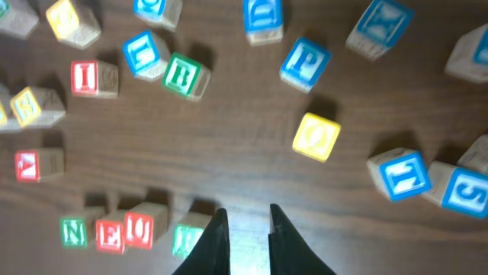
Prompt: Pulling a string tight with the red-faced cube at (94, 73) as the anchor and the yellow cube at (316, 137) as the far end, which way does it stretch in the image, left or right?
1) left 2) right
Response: 2)

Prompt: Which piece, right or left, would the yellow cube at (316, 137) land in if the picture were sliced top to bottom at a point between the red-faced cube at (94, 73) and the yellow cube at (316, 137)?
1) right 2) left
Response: 1)

